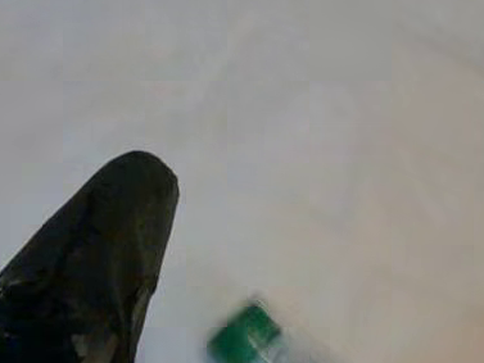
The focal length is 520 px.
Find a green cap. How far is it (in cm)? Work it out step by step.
Location: (242, 337)
Edge pixels: (218, 362), (269, 318)
Size in pixels = sqrt((269 - 218)^2 + (362 - 318)^2) = 67 px
True size ≈ 3.0 cm
Depth = focal length * true size / size in pixels = 520 * 3.0 / 67 = 23.3 cm
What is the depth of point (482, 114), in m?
0.412
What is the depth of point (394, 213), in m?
0.329
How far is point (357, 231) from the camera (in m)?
0.312
